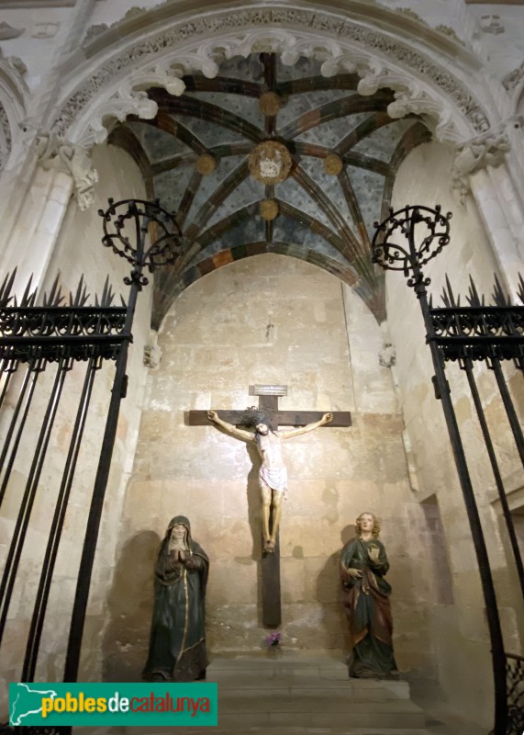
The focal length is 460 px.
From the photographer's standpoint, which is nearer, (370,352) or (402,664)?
(402,664)

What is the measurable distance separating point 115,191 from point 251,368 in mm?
3220

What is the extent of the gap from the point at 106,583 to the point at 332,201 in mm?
6620

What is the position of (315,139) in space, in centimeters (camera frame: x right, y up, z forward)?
(84, 358, 719)

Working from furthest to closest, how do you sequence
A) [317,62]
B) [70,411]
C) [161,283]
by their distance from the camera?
[161,283] → [317,62] → [70,411]

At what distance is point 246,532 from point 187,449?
4.68 feet

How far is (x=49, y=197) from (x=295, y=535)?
483 centimetres

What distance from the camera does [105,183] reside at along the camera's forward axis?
5781 millimetres

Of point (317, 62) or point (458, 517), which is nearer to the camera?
point (458, 517)

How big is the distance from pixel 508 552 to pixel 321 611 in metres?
2.47

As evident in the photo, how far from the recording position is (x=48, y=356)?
9.18ft

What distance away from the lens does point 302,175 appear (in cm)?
764

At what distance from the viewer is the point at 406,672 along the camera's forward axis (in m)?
5.19

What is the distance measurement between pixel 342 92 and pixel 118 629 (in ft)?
25.6

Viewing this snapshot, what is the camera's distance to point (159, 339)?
7703 millimetres

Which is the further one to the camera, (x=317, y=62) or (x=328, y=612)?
(x=317, y=62)

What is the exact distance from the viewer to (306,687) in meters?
4.45

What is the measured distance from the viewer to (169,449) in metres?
6.61

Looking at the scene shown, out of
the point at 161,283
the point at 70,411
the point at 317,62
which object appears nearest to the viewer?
the point at 70,411

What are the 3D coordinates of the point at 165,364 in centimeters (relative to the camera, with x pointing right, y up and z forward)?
(-157, 5, 746)

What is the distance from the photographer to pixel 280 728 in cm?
382

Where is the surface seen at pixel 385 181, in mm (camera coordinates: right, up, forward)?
(1959, 2939, 7242)

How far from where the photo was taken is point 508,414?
2480mm
